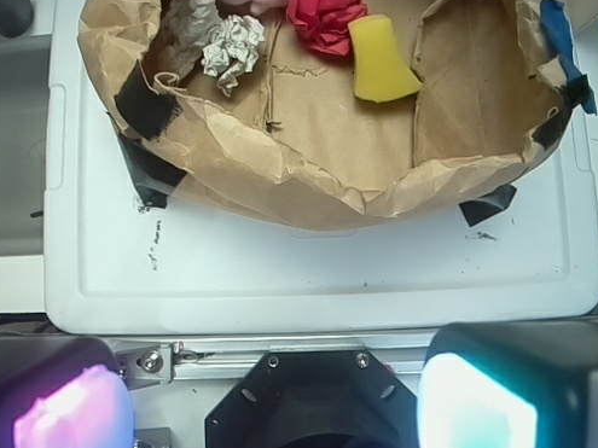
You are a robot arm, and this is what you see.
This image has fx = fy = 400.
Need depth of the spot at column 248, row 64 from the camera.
26.8 cm
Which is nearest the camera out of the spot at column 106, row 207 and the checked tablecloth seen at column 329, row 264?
Not in view
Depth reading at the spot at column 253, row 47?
26.2 cm
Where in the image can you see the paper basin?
column 294, row 185
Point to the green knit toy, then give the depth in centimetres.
Green knit toy not found
